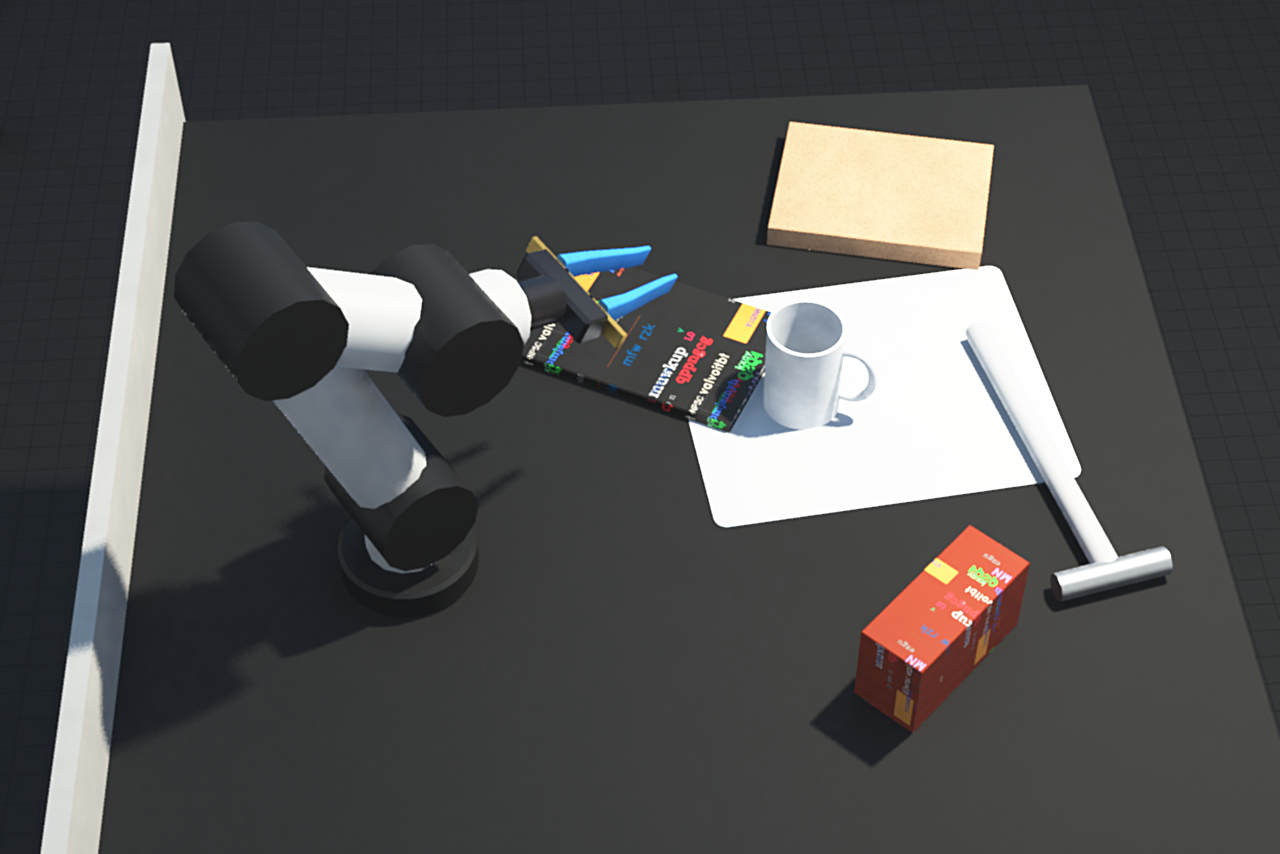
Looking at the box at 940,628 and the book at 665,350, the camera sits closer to the box.
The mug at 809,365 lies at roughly 7.0 feet from the camera.
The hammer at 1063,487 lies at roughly 7.0 feet from the camera.
